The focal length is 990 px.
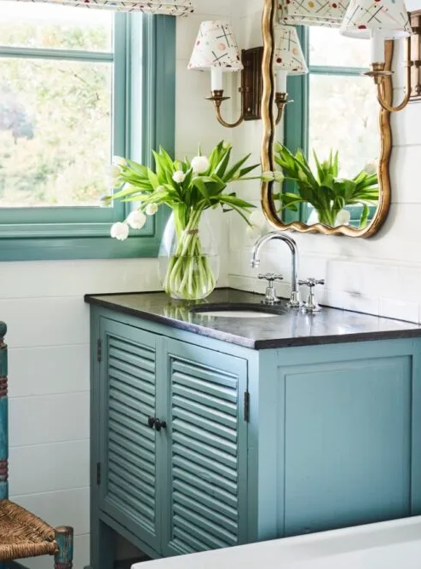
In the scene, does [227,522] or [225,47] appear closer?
[227,522]

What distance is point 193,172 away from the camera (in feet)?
9.68

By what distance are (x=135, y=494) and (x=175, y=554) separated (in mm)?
307

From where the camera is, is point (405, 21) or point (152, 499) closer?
point (405, 21)

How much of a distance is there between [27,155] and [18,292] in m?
0.45

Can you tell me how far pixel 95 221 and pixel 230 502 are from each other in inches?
48.2

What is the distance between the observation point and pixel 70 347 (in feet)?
10.5

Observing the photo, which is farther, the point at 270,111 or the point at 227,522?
the point at 270,111

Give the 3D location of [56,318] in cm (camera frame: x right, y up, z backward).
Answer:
(-49, -11, -318)

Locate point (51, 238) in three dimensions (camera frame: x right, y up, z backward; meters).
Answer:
(-0.51, 0.15, -3.14)

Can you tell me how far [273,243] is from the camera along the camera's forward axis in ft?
10.4

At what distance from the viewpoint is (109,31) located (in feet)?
10.8

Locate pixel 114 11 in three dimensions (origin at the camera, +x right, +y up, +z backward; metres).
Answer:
(-0.31, 0.90, -3.23)

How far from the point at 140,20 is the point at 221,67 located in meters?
0.36

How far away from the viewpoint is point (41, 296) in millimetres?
3144

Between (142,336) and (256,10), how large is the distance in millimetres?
1161

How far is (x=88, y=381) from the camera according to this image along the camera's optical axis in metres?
3.25

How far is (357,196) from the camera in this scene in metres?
2.73

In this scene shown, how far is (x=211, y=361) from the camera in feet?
8.16

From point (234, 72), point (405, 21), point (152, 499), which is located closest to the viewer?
point (405, 21)

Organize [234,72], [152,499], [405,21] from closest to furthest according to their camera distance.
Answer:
[405,21]
[152,499]
[234,72]

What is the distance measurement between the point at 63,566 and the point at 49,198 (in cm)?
121

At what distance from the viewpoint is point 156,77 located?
3.24 metres
